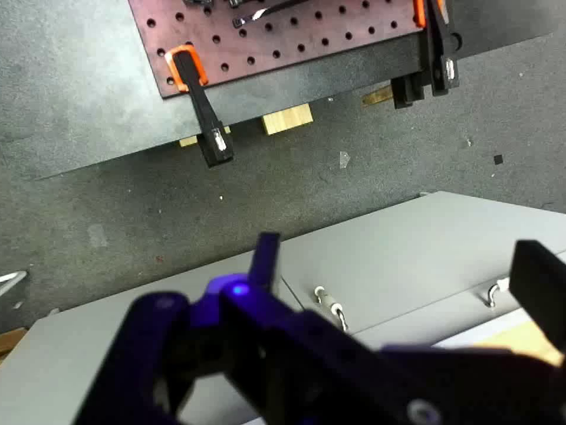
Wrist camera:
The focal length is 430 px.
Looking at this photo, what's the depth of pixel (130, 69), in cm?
51.4 centimeters from the camera.
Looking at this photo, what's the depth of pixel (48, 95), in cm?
50.3 centimeters from the camera.
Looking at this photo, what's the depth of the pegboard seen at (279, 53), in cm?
54.1 centimeters from the camera.
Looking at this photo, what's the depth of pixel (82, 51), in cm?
50.4 centimeters from the camera.
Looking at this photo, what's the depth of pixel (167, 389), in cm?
9.2 centimeters from the camera.
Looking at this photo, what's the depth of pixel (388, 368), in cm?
7.7 centimeters from the camera.
